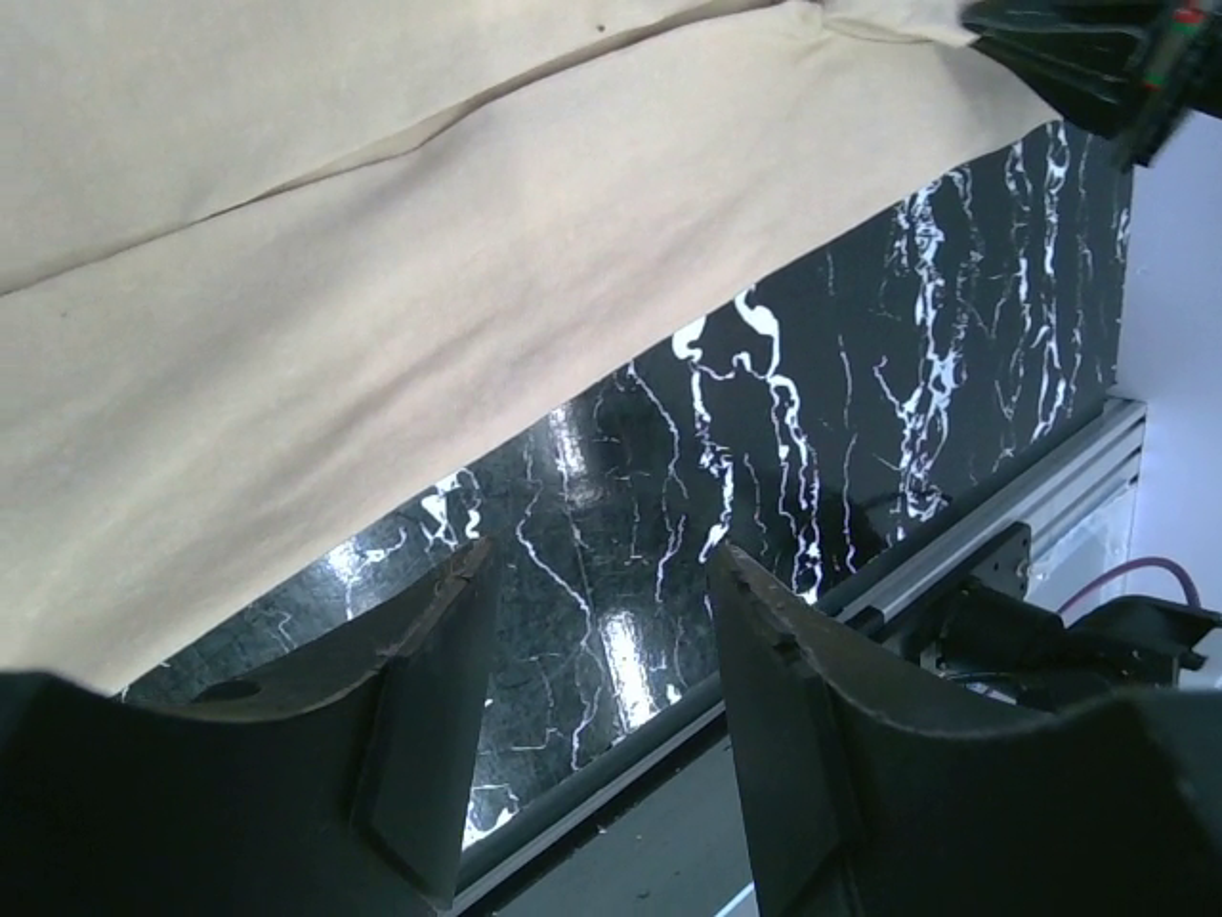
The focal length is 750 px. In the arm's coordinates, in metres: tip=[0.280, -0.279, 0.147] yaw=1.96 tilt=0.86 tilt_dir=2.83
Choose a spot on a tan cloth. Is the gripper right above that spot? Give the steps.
Tan cloth: at (231, 390)
Where the gripper would land: (373, 441)
Offset right in the picture: about -0.042 m
Offset up in the picture: about 0.022 m
Picture right, in the arm's axes = (cos(yaw), sin(yaw)) = (cos(1.96), sin(1.96)) = (-0.379, 0.925)
Picture up, in the arm's axes = (-sin(yaw), cos(yaw)) = (-0.925, -0.379)
Move = offset right * picture right + offset up * picture up = -0.042 * (-0.379, 0.925) + 0.022 * (-0.925, -0.379) = (-0.004, -0.047) m
Goal = tip + move = (0.280, -0.279) + (-0.004, -0.047) = (0.276, -0.326) m
Length of the move = sqrt((-0.004)^2 + (-0.047)^2) = 0.047 m
Lined up (within 0.02 m)? 0.047 >= 0.02, so no
